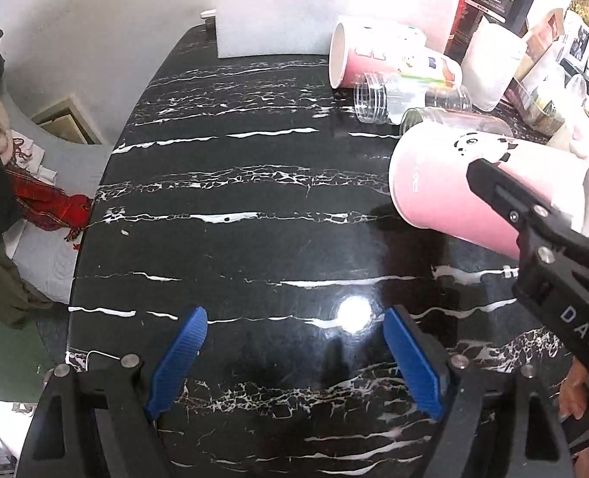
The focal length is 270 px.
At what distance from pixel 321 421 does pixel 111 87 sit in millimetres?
869

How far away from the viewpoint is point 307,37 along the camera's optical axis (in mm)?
308

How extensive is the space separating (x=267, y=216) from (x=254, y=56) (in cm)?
28.6

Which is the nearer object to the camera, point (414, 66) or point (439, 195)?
point (439, 195)

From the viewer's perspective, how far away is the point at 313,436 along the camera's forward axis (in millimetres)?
151

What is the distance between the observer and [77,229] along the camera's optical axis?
52.7 centimetres

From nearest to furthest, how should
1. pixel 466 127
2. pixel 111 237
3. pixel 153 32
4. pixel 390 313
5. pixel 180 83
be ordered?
1. pixel 390 313
2. pixel 466 127
3. pixel 111 237
4. pixel 180 83
5. pixel 153 32

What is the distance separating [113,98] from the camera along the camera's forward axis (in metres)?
0.567

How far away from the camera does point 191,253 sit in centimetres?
20.8

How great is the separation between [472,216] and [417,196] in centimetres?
3.9

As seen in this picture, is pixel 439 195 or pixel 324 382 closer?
pixel 439 195

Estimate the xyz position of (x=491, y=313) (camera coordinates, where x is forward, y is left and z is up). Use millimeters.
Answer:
(181, -175, -68)

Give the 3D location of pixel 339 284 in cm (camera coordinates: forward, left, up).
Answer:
(19.7, -3.4, -3.5)

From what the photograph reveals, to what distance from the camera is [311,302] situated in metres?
0.192

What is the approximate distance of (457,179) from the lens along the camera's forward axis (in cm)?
12.3

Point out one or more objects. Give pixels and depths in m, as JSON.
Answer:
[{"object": "black marble table", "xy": [236, 197], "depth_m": 0.229}]

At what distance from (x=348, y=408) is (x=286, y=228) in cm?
14.9

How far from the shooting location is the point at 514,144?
0.097 m
